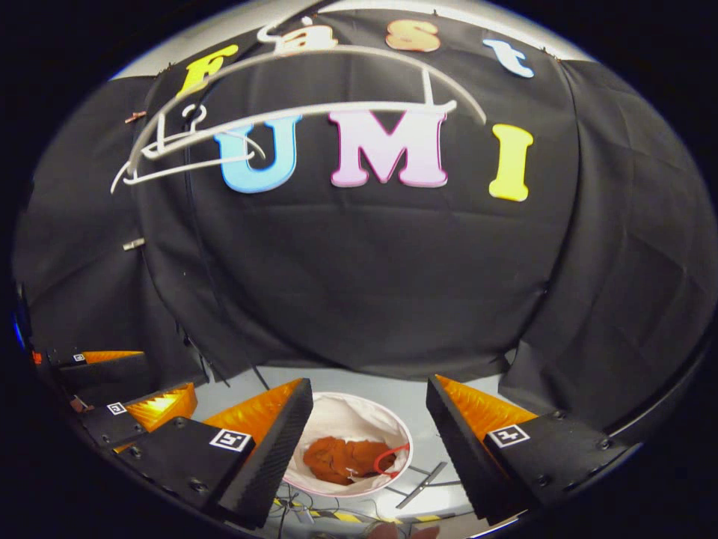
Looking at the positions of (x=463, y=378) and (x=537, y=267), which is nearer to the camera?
(x=537, y=267)

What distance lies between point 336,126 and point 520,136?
0.63m

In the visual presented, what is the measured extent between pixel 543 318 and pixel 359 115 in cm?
121.5

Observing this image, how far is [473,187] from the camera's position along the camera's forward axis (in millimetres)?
676

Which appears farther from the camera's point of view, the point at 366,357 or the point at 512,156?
the point at 366,357

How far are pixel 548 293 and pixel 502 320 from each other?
271mm

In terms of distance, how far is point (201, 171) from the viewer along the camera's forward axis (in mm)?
658

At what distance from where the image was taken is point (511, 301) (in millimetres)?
887

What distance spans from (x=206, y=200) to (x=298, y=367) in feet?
3.39

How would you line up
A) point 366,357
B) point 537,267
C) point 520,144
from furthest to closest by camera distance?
point 366,357, point 537,267, point 520,144

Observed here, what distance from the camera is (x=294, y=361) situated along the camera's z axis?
1.16 m

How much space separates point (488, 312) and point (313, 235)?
80.5 cm

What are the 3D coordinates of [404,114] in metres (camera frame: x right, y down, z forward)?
(0.136, -0.538, 0.581)

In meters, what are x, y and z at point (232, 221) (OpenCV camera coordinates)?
(-0.454, -0.199, 0.764)

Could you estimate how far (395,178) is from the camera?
0.69 metres

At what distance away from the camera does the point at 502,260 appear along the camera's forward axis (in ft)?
2.62

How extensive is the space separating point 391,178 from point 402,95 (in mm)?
332

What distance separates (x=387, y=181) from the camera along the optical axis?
27.24 inches

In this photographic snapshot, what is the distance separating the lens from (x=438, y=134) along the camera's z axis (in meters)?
0.60

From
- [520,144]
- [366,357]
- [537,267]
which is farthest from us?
[366,357]

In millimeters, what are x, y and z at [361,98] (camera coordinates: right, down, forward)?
(3, -608, 568)

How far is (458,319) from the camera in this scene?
942mm

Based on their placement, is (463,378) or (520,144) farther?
(463,378)
